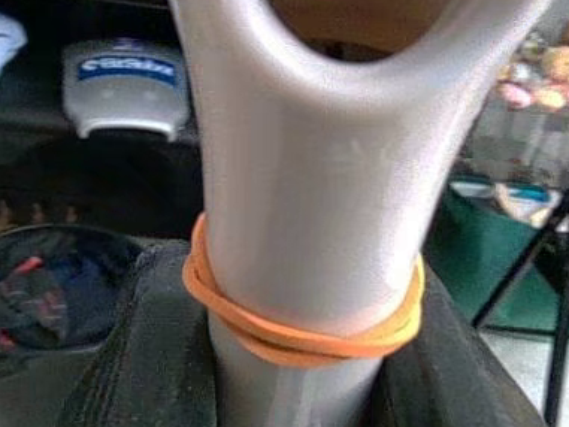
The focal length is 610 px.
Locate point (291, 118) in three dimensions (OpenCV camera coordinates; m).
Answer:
(0.001, -0.009, 0.057)

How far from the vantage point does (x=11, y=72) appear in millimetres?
861

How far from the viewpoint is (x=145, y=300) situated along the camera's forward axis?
0.074 m

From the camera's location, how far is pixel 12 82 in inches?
33.19

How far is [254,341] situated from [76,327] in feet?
2.481

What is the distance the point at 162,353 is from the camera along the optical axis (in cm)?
6.6

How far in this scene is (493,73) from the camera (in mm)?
60

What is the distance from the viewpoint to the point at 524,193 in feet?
4.366

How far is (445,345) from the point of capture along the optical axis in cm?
6.9

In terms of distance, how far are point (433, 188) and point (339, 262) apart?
0.012 metres

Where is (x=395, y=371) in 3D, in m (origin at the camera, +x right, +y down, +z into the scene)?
(0.012, 0.017, 0.068)

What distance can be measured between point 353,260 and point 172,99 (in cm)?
82.7

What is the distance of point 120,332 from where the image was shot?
2.74 inches

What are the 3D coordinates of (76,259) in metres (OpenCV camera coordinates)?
(-0.295, 0.065, 0.844)

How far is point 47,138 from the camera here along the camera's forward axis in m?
0.811

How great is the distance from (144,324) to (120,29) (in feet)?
3.052

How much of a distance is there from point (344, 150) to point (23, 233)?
0.885m
